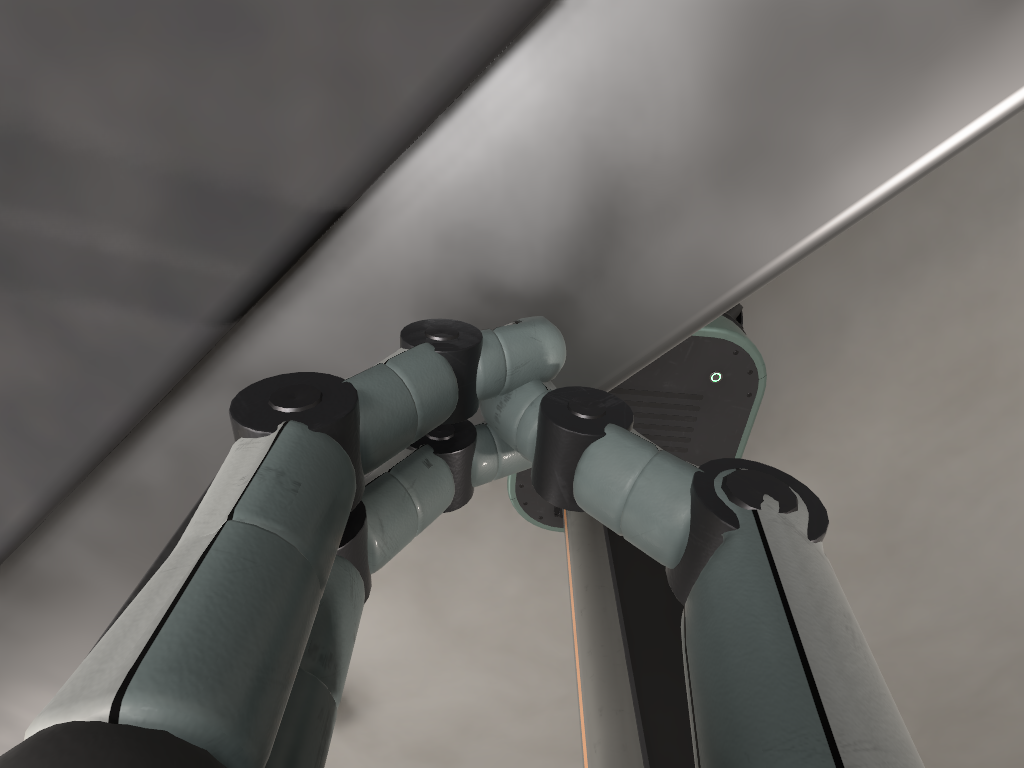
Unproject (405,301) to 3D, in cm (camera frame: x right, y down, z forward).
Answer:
(-3.3, -2.6, 16.5)

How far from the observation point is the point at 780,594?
2.53 inches

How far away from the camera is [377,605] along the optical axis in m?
1.553

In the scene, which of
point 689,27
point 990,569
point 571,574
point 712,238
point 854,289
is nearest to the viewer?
point 689,27

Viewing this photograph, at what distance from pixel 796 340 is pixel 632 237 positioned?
1.113m

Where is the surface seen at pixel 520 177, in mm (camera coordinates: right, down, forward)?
(2, -57, 146)

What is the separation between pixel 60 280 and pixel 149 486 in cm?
8.9

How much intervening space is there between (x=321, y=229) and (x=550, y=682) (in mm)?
1868

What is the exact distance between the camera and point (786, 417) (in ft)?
3.949

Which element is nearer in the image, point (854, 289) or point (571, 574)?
point (571, 574)

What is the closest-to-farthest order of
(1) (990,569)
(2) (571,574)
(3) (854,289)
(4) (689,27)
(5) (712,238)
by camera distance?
(4) (689,27) → (5) (712,238) → (2) (571,574) → (3) (854,289) → (1) (990,569)

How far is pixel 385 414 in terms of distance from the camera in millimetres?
83

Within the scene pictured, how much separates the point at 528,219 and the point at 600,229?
0.021 metres

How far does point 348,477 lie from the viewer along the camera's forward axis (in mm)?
72

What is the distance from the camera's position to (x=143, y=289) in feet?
0.490

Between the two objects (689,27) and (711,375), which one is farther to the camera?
(711,375)

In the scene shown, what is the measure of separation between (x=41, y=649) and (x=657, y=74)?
14.05 inches

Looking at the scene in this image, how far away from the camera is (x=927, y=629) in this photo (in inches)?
60.37

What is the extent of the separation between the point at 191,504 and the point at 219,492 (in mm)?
176

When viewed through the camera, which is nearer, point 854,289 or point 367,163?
point 367,163

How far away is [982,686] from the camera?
165.3 centimetres

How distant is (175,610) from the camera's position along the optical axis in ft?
0.147

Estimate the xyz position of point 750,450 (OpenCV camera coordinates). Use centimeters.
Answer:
(56.3, 15.7, 125.0)
